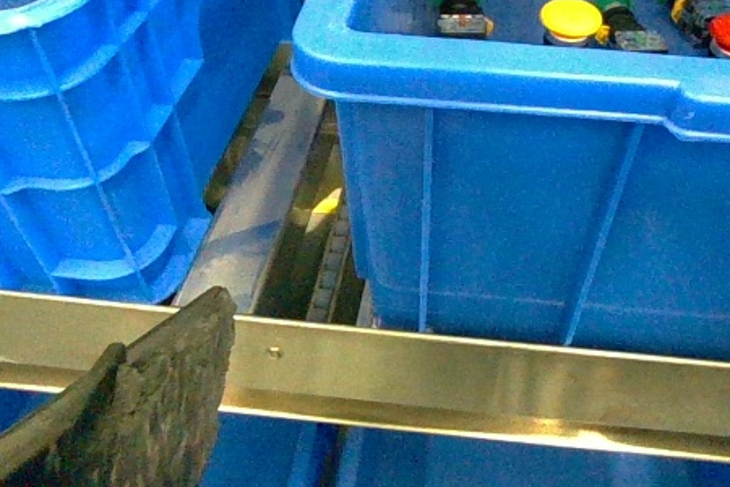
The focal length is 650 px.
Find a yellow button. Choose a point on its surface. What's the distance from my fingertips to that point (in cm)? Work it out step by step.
Where the fingertips would meet: pixel (493, 313), depth ≈ 10.2 cm
Yellow button: pixel (571, 18), depth ≈ 42.8 cm
Forward = object depth - fingertip depth = 42.8 - 10.2 = 32.6 cm
Right of the fingertips ≈ 8.0 cm
Down from the fingertips ≈ -12.6 cm
Distance = sqrt(forward^2 + right^2 + down^2) = sqrt(32.6^2 + 8.0^2 + (-12.6)^2) = 35.9 cm
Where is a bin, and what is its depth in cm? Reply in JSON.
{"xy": [549, 193], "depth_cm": 22.5}
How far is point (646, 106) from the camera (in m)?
0.185
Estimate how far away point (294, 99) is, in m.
0.414
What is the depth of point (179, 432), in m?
0.082
